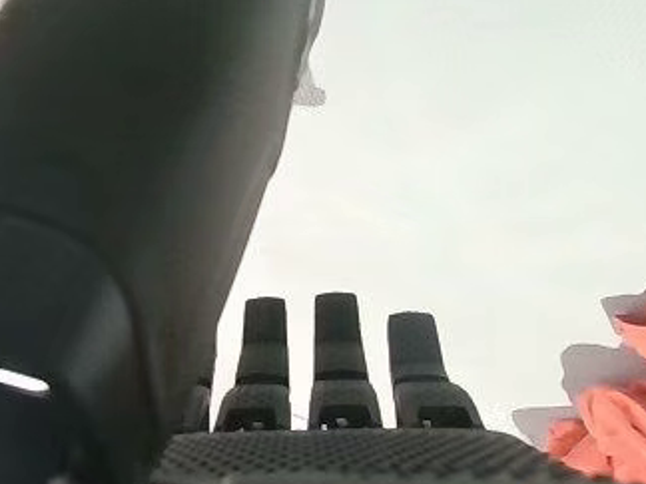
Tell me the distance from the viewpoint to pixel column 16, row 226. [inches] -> 1.8in.
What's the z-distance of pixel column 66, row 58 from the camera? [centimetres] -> 5.7cm.
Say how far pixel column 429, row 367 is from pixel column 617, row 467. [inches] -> 13.7in.
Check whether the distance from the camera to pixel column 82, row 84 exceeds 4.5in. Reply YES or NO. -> NO.
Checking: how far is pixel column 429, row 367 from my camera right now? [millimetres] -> 139mm.
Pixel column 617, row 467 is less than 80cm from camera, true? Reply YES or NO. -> YES.
